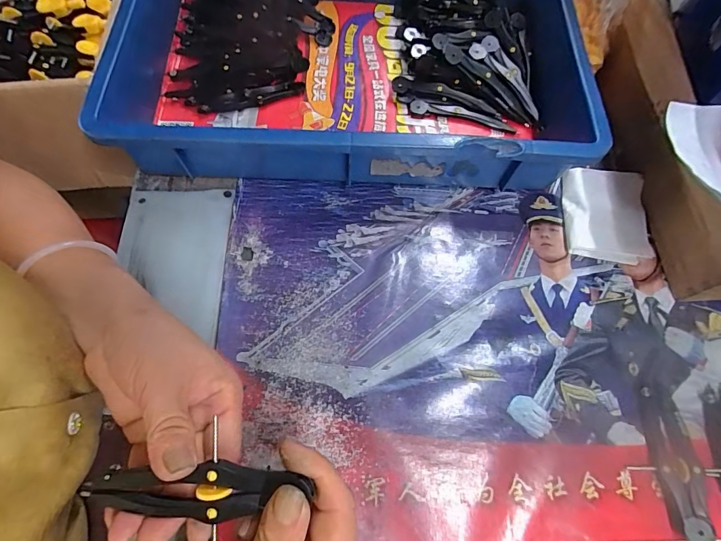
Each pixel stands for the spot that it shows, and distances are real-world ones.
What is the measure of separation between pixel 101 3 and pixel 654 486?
674 millimetres

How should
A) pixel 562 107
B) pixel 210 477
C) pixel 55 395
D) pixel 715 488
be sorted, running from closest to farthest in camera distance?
pixel 210 477 < pixel 55 395 < pixel 715 488 < pixel 562 107

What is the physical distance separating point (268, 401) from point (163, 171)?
23.5 centimetres

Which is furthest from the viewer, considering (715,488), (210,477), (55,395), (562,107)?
(562,107)

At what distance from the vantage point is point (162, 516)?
20.1 cm

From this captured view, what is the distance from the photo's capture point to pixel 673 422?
0.32 meters

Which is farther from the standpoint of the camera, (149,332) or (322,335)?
(322,335)

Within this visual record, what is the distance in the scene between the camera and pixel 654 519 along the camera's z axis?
0.29 metres

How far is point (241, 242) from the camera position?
365 mm

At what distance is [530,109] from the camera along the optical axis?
0.41 m

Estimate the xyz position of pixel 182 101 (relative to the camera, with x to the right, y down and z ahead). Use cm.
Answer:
(-18.4, -17.4, 41.0)

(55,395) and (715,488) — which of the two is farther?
(715,488)

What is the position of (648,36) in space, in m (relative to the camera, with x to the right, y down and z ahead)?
(0.267, -0.217, 0.368)

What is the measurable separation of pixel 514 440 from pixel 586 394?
74 millimetres

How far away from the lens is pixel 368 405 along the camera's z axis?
0.32 metres

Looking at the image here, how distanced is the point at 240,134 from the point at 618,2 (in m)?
0.37

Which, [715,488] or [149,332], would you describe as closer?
[149,332]

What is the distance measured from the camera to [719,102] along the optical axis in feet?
0.99

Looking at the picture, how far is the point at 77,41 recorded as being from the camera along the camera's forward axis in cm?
39.3

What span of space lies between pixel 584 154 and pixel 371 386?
0.26 m

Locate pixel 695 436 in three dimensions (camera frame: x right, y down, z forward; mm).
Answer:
(266, 132, 315)

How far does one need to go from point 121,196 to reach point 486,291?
0.46 m

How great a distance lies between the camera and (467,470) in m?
0.30
